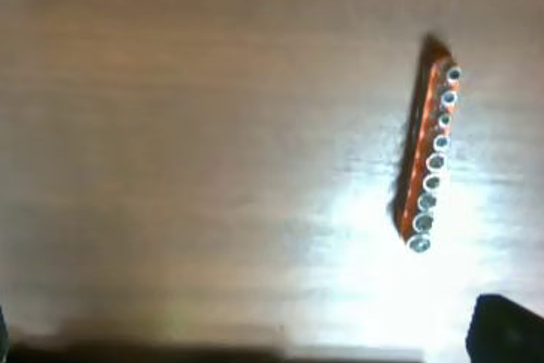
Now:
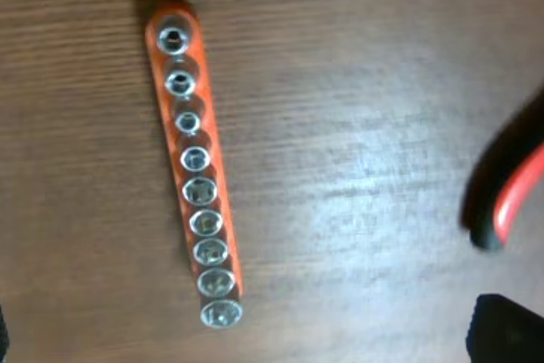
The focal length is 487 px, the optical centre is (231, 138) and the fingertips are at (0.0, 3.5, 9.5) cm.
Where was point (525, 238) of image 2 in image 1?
out of view
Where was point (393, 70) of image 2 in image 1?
out of view
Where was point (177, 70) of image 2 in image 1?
[450, 90]
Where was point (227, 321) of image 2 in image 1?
[422, 250]
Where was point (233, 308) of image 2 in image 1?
[428, 242]
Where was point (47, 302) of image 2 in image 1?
[297, 226]
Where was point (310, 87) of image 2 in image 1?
[502, 113]
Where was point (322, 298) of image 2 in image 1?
[470, 251]
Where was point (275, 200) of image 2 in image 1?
[460, 179]
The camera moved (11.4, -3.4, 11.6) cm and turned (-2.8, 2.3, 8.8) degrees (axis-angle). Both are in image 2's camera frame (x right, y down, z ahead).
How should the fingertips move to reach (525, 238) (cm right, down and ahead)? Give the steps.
Same point in image 1: out of view, so can't triangulate
Estimated depth ≈ 20.8 cm
Right of the camera = (x - centre x) · depth / focal length = (525 - 231) · 20.8 / 487 = 12.6 cm
Down from the camera = (y - centre y) · depth / focal length = (238 - 138) · 20.8 / 487 = 4.3 cm
Offset = (right, down, depth) - fingertips = (12.6, 4.3, 20.8) - (0.0, 3.5, 9.5) = (12.6, 0.8, 11.3) cm
Between the fingers? no
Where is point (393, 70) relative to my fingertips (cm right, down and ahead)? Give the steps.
Same point in image 1: out of view, so can't triangulate
Estimated depth ≈ 16.7 cm
Right of the camera = (x - centre x) · depth / focal length = (393 - 231) · 16.7 / 487 = 5.6 cm
Down from the camera = (y - centre y) · depth / focal length = (70 - 138) · 16.7 / 487 = -2.3 cm
Offset = (right, down, depth) - fingertips = (5.6, -2.3, 16.7) - (0.0, 3.5, 9.5) = (5.6, -5.8, 7.2) cm
Between the fingers? no
